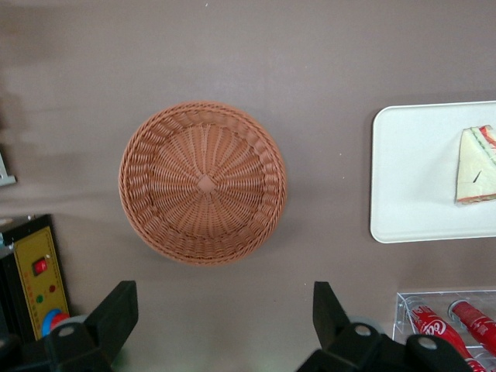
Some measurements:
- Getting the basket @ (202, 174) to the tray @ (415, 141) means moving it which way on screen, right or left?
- right
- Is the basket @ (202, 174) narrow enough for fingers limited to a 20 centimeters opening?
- no
